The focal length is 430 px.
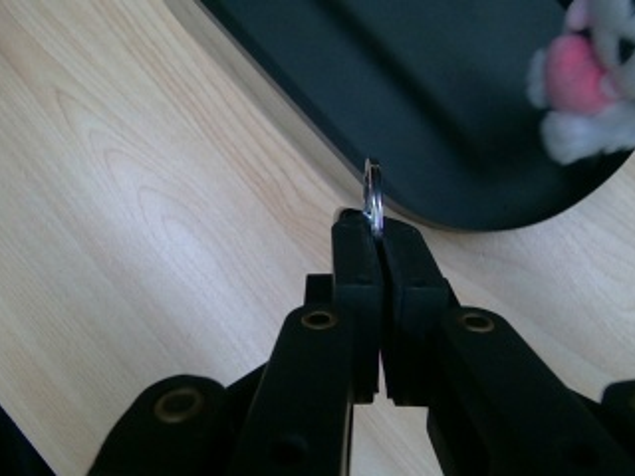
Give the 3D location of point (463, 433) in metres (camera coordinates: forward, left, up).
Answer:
(0.061, -0.021, -0.028)

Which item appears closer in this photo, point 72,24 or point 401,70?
point 401,70

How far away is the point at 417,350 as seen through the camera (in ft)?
0.261

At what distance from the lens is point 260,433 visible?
0.168 feet

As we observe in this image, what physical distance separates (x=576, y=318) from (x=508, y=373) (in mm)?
188

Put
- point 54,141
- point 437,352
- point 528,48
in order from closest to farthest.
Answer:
point 437,352
point 528,48
point 54,141

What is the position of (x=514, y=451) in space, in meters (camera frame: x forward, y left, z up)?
(0.048, -0.023, -0.025)

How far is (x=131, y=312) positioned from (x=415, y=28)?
0.710 feet

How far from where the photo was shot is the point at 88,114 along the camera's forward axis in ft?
0.810

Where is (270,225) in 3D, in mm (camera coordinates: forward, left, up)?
(233, 25, 7)

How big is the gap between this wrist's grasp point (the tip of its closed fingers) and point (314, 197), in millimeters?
123

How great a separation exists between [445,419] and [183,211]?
0.198 metres

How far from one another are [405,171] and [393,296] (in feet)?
0.510

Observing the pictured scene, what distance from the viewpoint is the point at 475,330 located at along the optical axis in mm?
70

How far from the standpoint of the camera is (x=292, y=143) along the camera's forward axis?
0.234 metres

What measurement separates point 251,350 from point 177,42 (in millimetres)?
175

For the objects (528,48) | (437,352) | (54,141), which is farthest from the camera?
(54,141)

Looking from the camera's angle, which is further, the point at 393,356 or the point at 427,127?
the point at 427,127

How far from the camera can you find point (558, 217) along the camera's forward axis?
0.712ft

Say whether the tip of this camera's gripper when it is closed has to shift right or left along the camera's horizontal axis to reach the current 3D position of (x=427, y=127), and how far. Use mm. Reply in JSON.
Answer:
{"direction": "right", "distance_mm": 45}

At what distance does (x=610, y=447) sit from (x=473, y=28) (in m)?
0.228

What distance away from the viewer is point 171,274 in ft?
0.778

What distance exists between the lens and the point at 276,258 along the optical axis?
0.232 meters

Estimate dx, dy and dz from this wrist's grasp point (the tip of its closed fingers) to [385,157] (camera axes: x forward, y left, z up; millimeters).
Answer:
(116, -23, 49)

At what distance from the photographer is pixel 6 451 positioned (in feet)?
0.814

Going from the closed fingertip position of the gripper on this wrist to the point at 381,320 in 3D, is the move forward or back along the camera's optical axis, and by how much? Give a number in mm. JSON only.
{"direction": "back", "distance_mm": 29}

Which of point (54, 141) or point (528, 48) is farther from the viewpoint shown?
point (54, 141)
